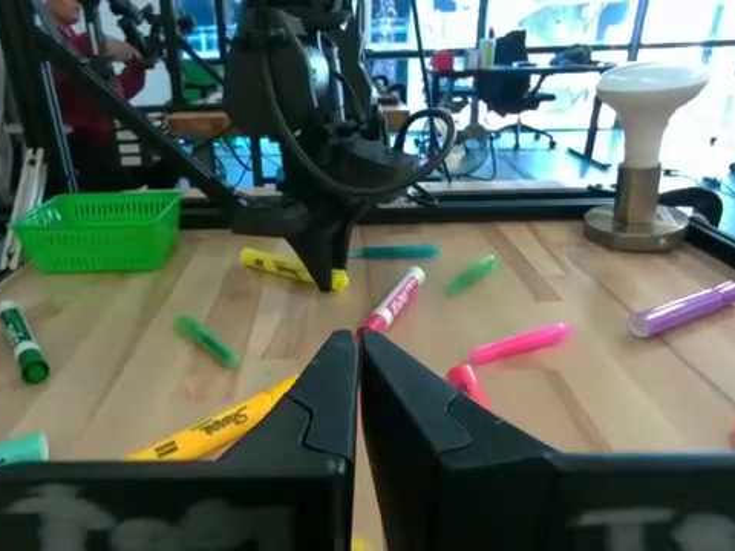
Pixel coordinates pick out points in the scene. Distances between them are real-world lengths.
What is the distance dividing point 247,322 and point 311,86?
0.197m

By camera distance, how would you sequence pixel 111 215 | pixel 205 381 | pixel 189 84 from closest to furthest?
pixel 205 381, pixel 111 215, pixel 189 84

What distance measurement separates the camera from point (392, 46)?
383.0 cm

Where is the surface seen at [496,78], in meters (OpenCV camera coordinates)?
(0.883, -1.362, 3.531)

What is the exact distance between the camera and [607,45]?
396.4cm

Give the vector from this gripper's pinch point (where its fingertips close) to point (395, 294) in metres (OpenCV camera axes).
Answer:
(0.023, -0.002, 0.311)

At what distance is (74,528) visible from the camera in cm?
3.4

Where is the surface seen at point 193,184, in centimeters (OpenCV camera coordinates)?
(-21.2, -11.1, 58.8)

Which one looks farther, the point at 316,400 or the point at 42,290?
the point at 42,290

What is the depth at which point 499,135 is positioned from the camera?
3811 mm

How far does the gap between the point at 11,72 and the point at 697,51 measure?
4.612m

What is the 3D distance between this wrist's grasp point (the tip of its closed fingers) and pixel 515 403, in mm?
243

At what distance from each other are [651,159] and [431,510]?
1.858ft

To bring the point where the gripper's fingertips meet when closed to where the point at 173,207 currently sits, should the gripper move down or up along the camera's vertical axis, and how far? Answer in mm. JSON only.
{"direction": "up", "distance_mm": 93}

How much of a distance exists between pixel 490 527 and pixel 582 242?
22.44 inches

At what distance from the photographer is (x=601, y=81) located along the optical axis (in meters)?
0.516

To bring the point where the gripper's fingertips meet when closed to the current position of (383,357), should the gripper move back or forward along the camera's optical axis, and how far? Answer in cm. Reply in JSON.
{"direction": "back", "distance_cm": 1.9}

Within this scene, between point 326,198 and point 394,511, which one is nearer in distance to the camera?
point 394,511

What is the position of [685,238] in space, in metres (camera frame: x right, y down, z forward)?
(0.340, -0.041, 0.569)

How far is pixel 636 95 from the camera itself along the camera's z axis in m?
0.494

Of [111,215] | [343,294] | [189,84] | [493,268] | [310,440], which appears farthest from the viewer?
[189,84]

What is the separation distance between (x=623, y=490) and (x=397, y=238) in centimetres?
54.7

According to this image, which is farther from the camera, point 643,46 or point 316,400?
point 643,46

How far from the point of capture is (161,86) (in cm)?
162.2

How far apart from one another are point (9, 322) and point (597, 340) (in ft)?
1.500

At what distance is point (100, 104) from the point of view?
0.541 meters

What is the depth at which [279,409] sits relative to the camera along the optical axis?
69 mm
